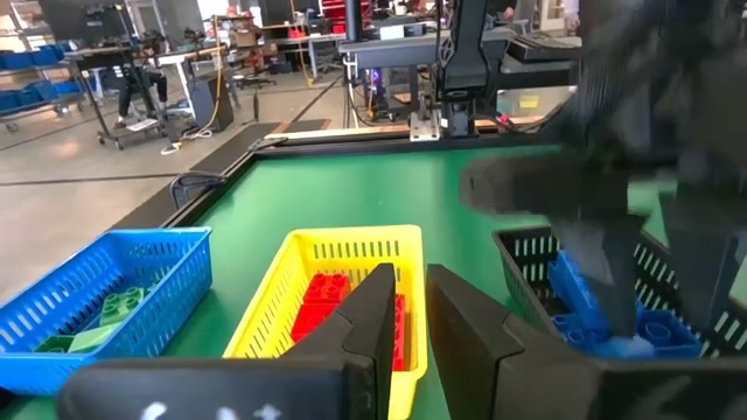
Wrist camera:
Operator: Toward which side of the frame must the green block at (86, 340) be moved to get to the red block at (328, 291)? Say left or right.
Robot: Right.
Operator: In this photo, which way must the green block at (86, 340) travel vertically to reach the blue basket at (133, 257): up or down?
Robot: Up.
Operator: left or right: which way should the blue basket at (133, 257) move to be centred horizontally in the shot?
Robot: Right.
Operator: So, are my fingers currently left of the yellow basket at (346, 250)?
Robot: No.
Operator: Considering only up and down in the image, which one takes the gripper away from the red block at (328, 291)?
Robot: Up.
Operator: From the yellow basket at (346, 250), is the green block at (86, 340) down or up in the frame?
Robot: Down.
